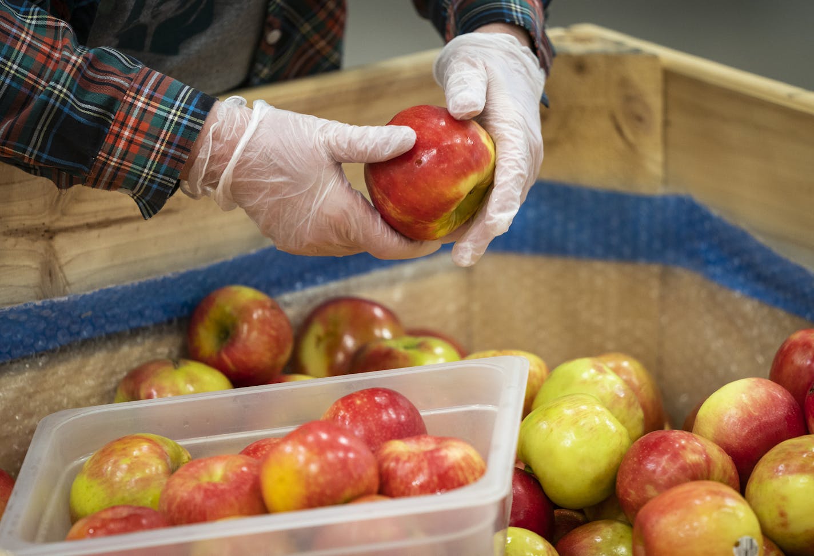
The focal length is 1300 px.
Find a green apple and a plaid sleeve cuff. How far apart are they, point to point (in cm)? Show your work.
Green apple: pixel (126, 474), depth: about 74.9 cm
Plaid sleeve cuff: pixel (149, 139), depth: about 81.4 cm
Difference in the image plane: about 20.0 cm
Depth difference = 81.4 - 74.9 = 6.5 cm
Total distance = sqrt(difference in the image plane^2 + depth difference^2) = sqrt(20.0^2 + 6.5^2) = 21.0 cm
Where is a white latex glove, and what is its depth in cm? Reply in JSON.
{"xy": [299, 179], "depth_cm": 84.4}
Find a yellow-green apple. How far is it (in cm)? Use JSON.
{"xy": [433, 174], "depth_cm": 80.3}
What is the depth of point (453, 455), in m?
0.70
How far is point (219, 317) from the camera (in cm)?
99.1
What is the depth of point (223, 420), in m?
0.82
